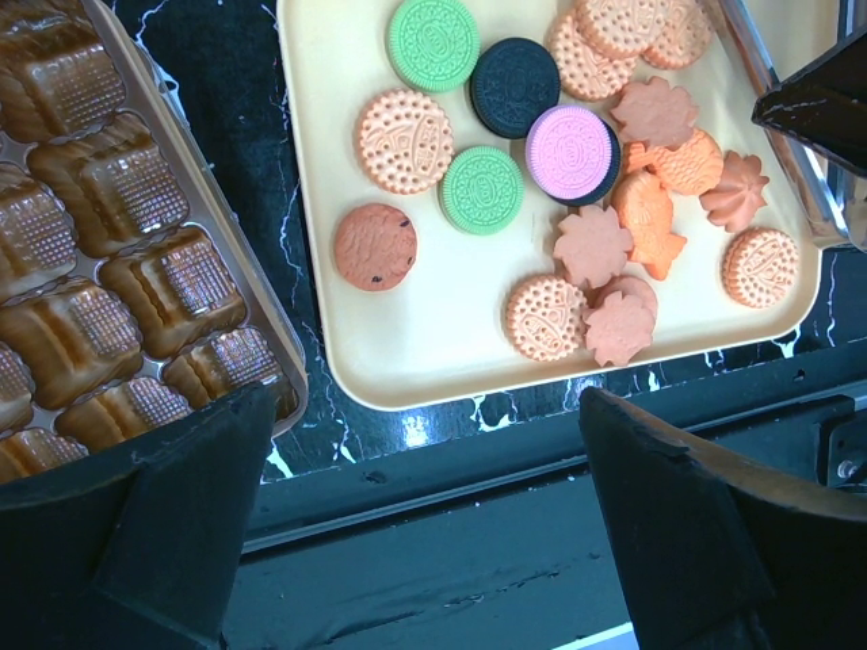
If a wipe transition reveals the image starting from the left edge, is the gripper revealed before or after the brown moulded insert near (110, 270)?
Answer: After
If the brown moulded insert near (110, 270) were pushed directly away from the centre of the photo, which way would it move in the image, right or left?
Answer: Left
